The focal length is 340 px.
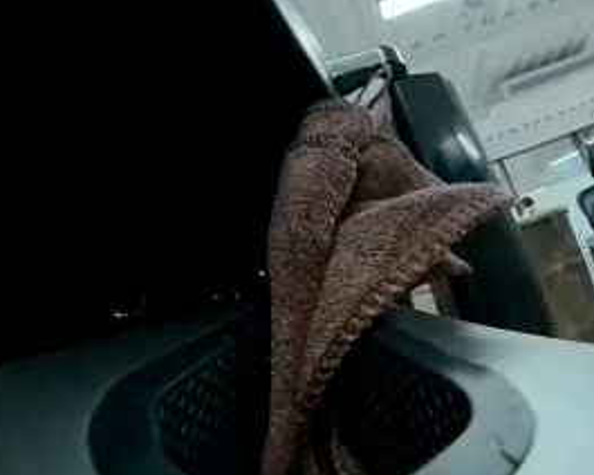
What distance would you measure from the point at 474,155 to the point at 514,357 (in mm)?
129

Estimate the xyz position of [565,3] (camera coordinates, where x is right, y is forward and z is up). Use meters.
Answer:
(2.462, 2.001, 1.883)

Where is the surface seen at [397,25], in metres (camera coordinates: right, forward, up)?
(0.827, 2.256, 1.650)

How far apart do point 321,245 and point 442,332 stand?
0.04m

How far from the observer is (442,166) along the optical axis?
16.3cm

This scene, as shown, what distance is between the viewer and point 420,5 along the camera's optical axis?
66.21 inches

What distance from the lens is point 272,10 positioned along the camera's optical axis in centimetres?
8.1

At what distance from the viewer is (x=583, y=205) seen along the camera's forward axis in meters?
1.29

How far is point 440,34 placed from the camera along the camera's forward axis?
8.030 feet

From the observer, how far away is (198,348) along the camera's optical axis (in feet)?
0.28

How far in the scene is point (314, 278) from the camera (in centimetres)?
10.1

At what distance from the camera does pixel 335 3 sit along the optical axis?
1948 millimetres

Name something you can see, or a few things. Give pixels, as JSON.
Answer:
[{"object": "reddish-brown knitted cloth", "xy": [348, 220]}]

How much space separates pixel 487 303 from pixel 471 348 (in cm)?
9.5
